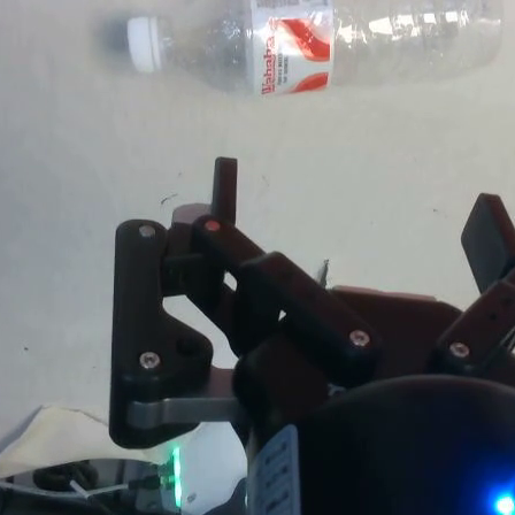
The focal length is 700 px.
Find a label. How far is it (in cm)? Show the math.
Location: (292, 60)
Edges: (252, 47), (332, 47)
Size in pixels = 332 - 252 = 80 px
Actual size ≈ 4.8 cm
Depth = focal length · actual size / size in pixels = 700 · 4.8 / 80 = 42.0 cm
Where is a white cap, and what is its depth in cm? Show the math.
Location: (144, 43)
Edges: (128, 47), (159, 42)
Size in pixels = √((159 - 128)² + (47 - 42)²) = 31 px
Actual size ≈ 1.9 cm
Depth = focal length · actual size / size in pixels = 700 · 1.9 / 31 = 42.9 cm
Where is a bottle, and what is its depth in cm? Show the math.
Location: (256, 46)
Edges: (129, 47), (498, 47)
Size in pixels = 498 - 129 = 369 px
Actual size ≈ 22.5 cm
Depth = focal length · actual size / size in pixels = 700 · 22.5 / 369 = 42.7 cm
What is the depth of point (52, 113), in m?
0.489
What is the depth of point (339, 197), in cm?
57.6
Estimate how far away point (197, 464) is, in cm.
69.7
